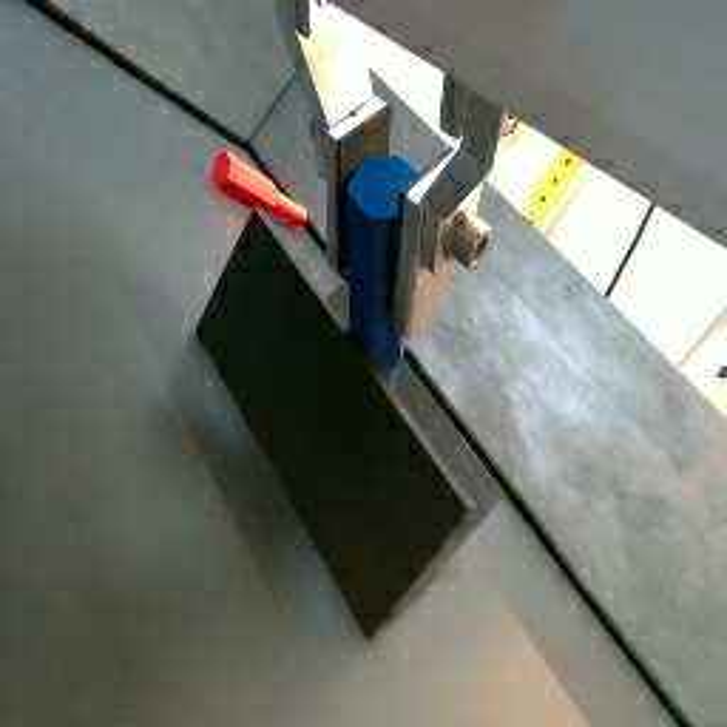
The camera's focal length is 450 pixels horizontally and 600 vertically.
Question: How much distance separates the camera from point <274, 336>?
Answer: 170 millimeters

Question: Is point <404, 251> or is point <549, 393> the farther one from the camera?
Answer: Point <549, 393>

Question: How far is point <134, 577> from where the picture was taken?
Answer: 104 millimeters

